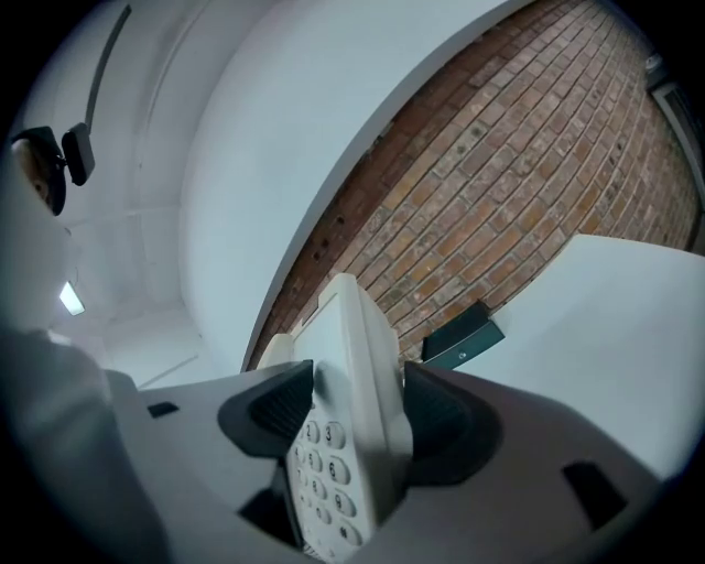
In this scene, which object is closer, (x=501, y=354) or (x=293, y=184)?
(x=501, y=354)

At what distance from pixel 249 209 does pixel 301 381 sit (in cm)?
82.0

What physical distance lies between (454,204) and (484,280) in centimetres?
26.0

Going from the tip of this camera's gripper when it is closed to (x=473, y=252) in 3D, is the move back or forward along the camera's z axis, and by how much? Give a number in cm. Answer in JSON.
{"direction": "forward", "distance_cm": 35.1}

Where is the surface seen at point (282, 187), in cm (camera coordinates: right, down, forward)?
(-26.4, -35.0, 53.6)

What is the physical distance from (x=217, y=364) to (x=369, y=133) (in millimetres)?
2901

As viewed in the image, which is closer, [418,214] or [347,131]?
[347,131]

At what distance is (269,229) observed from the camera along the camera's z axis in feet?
2.034

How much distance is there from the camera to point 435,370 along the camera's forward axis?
0.231ft

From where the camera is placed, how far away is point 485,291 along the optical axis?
1.527 ft

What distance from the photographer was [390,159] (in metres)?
0.487

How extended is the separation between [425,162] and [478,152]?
173 mm

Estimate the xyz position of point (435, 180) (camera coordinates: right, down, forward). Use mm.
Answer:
(257, -326, 449)

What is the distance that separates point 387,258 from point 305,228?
1.061 ft

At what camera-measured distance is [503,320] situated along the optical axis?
0.398 meters

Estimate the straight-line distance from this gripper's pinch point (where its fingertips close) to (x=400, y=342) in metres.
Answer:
0.617

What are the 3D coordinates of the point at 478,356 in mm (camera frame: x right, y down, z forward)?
(350, 207, 385)

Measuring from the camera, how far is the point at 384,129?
18.05 inches

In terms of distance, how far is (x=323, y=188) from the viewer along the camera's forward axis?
48.8cm

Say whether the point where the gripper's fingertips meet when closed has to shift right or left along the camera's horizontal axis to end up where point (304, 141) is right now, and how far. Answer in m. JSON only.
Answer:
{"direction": "left", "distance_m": 0.160}

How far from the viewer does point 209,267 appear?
1.030m

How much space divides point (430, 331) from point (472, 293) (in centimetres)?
20.6

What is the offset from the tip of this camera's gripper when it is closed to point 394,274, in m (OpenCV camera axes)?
(0.154, -0.083, 0.490)

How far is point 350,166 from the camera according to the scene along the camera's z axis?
494mm

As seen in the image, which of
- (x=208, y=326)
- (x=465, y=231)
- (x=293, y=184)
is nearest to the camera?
(x=465, y=231)

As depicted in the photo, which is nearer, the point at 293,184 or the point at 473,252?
the point at 473,252

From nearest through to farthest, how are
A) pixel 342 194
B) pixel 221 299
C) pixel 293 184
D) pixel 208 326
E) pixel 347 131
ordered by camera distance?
1. pixel 347 131
2. pixel 293 184
3. pixel 342 194
4. pixel 221 299
5. pixel 208 326
